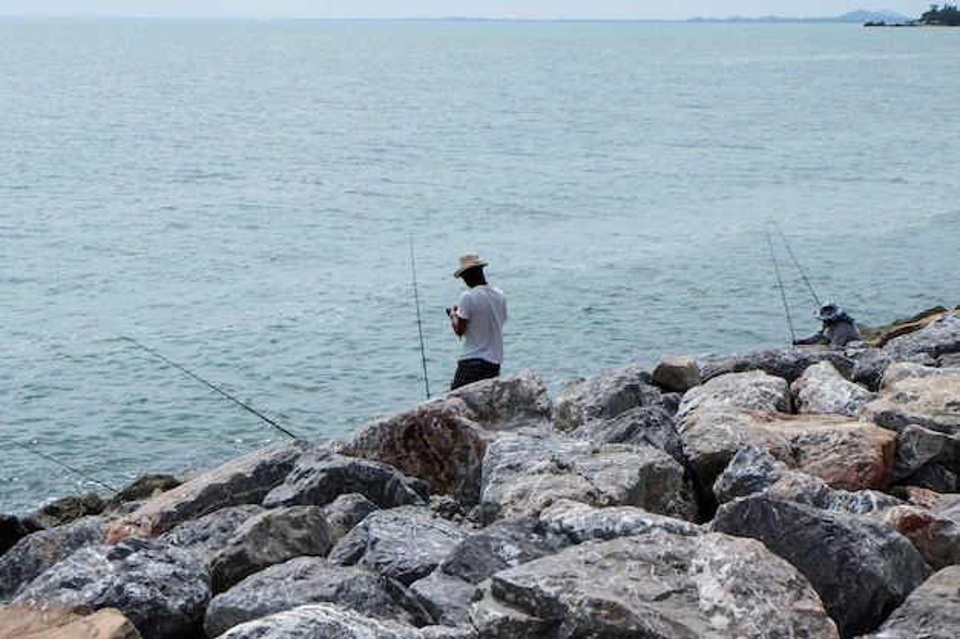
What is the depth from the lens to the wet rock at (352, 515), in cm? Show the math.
Edges: (334, 538), (375, 505)
Physical size across the line of sight ≈ 25.7 cm
Apparent size = sqrt((375 - 334)^2 + (538 - 505)^2) = 53 px
Focal length ≈ 1360 px
Distance = focal length * physical size / apparent size = 1360 * 25.7 / 53 = 659.5 cm
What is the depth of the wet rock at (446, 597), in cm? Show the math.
Edges: (408, 589), (476, 589)
Physical size across the line of sight ≈ 25.1 cm
Apparent size = 476 - 408 = 68 px
Distance = focal length * physical size / apparent size = 1360 * 25.1 / 68 = 502.0 cm
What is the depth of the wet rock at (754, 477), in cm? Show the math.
Edges: (718, 503), (769, 452)
Physical size across the line of sight ≈ 35.3 cm
Apparent size = sqrt((769 - 718)^2 + (503 - 452)^2) = 72 px
Distance = focal length * physical size / apparent size = 1360 * 35.3 / 72 = 666.8 cm
